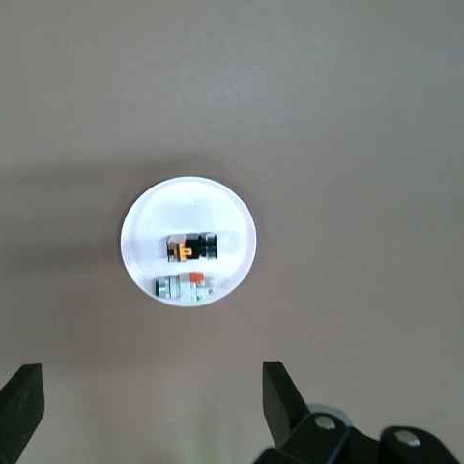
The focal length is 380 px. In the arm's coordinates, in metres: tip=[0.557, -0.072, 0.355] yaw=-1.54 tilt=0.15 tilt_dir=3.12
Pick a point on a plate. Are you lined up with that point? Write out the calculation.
Plate: pixel (182, 205)
Going straight down, the gripper lands at: (167, 206)
Gap right in the picture ≈ 0.019 m
Gap up in the picture ≈ 0.001 m
Picture right, in the arm's axes = (cos(yaw), sin(yaw)) = (cos(-1.54), sin(-1.54)) = (0.031, -1.000)
Picture up, in the arm's axes = (-sin(yaw), cos(yaw)) = (1.000, 0.031)
Move = gap right · picture right + gap up · picture up = 0.019 · (0.031, -1.000) + 0.001 · (1.000, 0.031) = (0.002, -0.019) m
Target = tip + move = (0.557, -0.072) + (0.002, -0.019) = (0.559, -0.091) m
Distance to move = √(0.002² + (-0.019)²) = 0.019 m
Lined up (within 0.02 m)? 0.019 < 0.02, so yes
